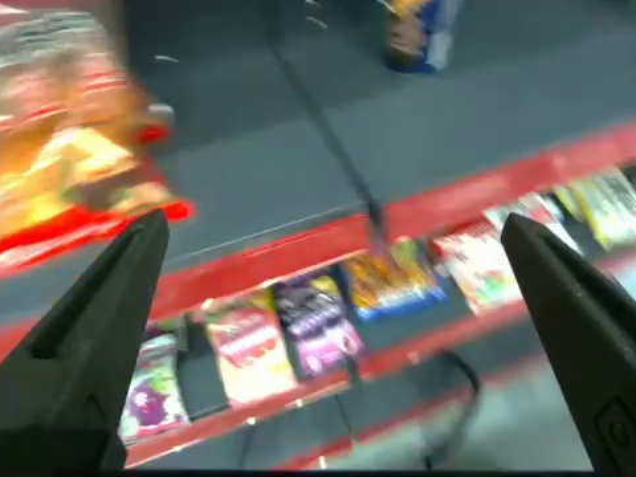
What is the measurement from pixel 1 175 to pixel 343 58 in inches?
14.86

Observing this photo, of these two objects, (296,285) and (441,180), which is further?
(296,285)

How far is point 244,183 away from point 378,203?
0.127 m

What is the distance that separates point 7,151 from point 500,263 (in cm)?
75.2

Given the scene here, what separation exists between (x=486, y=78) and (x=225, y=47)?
0.312 meters

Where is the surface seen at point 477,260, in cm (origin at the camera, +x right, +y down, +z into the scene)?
(29.1, 4.2, 80.0)

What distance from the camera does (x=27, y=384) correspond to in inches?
2.81

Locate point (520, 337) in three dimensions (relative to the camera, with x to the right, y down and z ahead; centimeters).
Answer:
(54.2, 26.7, 117.3)

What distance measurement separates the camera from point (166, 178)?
0.421 meters

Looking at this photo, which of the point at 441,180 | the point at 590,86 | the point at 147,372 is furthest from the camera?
the point at 147,372

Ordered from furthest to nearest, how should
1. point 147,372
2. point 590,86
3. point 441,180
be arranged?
point 147,372
point 590,86
point 441,180

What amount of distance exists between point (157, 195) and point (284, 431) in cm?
83.7

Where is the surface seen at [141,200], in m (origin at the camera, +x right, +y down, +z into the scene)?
(-0.151, -0.032, 0.366)

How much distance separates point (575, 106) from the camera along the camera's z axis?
0.458 meters

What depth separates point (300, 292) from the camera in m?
0.781

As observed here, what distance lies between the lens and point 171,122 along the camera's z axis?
47.0cm

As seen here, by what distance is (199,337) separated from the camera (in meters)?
0.758

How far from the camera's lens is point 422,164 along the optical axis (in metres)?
0.416

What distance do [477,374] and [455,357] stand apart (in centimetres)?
7.0

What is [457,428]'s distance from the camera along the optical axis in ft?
3.779

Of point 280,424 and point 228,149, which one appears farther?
point 280,424

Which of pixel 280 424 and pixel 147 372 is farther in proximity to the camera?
pixel 280 424

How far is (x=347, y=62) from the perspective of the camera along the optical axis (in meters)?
0.521
